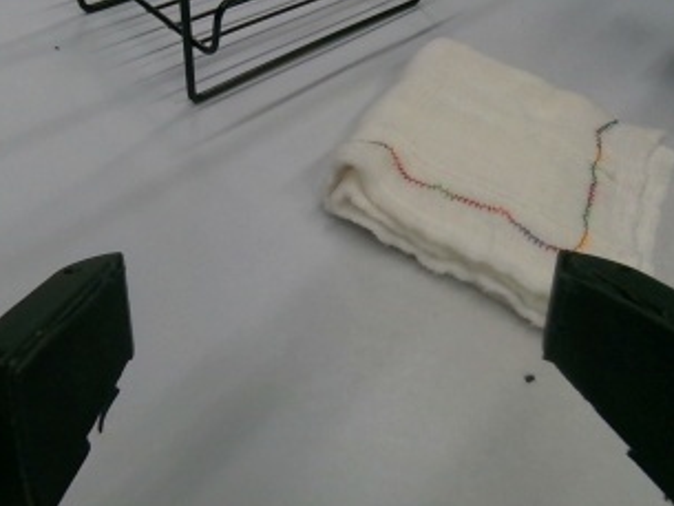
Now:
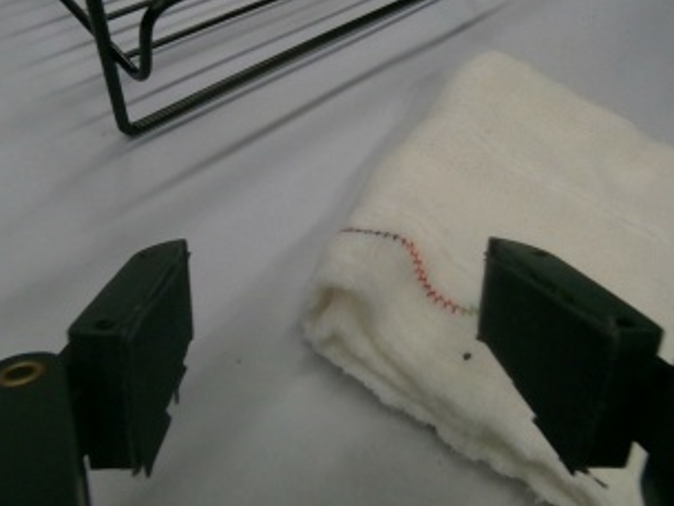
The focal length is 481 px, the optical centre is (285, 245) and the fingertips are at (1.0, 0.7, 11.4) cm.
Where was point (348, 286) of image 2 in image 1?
[352, 164]
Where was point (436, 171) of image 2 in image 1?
[406, 109]
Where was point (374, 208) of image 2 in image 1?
[366, 130]
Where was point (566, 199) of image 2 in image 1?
[497, 124]
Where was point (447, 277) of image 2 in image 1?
[416, 167]
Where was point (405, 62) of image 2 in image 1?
[383, 54]
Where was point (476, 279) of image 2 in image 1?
[435, 169]
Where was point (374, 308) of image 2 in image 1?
[369, 180]
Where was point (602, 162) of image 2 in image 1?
[523, 102]
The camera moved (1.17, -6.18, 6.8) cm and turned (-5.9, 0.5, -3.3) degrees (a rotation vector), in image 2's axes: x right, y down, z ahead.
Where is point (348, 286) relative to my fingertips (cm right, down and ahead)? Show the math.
In image 1: (352, 164)
Lens distortion: small
Without the rotation = (352, 164) rotated by (5.9, -0.5, 3.3) degrees = (355, 116)
Shift in y = 116 − 286 = -170 px
Pixels from centre = 116 − 245 = -129 px
Depth = (focal length × move down − pixels from centre × move ahead) / shift = (481 × (-6.18) − (-129) × 6.8) / (-170) = (-2972.58 − (-877.2)) / (-170) = -2095.38 / (-170) = 12.3 cm
Right of the camera = (x − centre x) × depth / focal length = (348 − 285) × 12.3 / 481 = 1.6 cm
Down from the camera = (y − centre y) × depth / focal length = (286 − 245) × 12.3 / 481 = 1.0 cm
Offset = (right, down, depth) − fingertips = (1.6, 1.0, 12.3) − (1.0, 0.7, 11.4) = (0.6, 0.3, 0.9) cm
Is that point where the fingertips would close? maybe
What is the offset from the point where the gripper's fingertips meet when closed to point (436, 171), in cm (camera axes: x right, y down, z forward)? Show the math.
In image 1: (406, 109)
Lens distortion: small
Without the rotation = (406, 109) rotated by (5.9, -0.5, 3.3) degrees = (415, 62)
Shift in y = 62 − 171 = -109 px
Pixels from centre = 62 − 245 = -183 px
Depth = (focal length × move down − pixels from centre × move ahead) / shift = (481 × (-6.18) − (-183) × 6.8) / (-109) = (-2972.58 − (-1244.4)) / (-109) = -1728.18 / (-109) = 15.9 cm
Right of the camera = (x − centre x) × depth / focal length = (436 − 285) × 15.9 / 481 = 5.0 cm
Down from the camera = (y − centre y) × depth / focal length = (171 − 245) × 15.9 / 481 = -2.4 cm
Offset = (right, down, depth) − fingertips = (5.0, -2.4, 15.9) − (1.0, 0.7, 11.4) = (4.0, -3.1, 4.5) cm
Is that point where the fingertips would close? no
